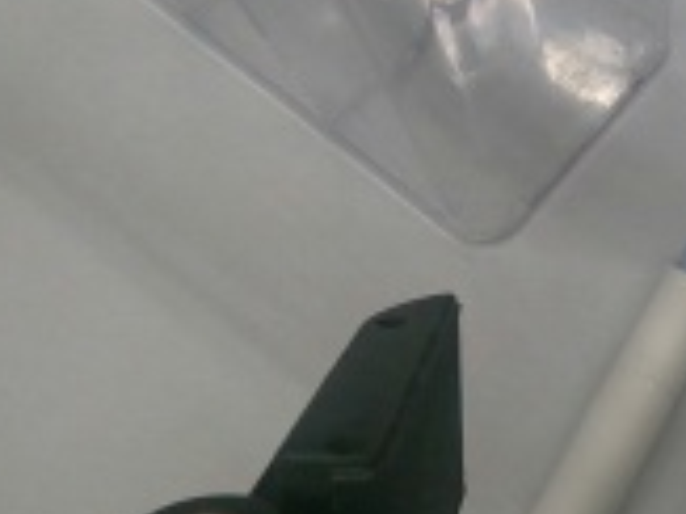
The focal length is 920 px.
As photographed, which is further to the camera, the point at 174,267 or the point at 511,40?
the point at 174,267

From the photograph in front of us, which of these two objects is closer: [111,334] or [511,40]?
[511,40]

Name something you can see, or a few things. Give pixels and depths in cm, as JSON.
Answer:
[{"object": "pen", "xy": [599, 486], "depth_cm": 14.6}]

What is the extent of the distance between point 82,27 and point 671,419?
0.150 meters

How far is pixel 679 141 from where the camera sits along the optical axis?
0.171 meters

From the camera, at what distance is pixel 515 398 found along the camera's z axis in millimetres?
164

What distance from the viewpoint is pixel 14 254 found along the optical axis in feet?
0.662

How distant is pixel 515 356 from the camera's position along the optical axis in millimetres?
166

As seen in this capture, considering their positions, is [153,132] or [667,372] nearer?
[667,372]

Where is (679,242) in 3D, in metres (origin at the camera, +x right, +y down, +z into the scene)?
(0.063, -0.003, 0.164)

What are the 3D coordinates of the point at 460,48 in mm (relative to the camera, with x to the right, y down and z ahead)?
(15, -26, 117)

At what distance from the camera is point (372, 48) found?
0.364 feet

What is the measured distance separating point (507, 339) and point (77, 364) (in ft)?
0.271

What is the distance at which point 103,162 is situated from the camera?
0.669 feet

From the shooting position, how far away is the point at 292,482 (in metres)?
0.059

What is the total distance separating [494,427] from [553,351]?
1.8 centimetres

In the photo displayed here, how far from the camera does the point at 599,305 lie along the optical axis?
0.165 m

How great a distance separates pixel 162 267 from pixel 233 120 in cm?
3.4
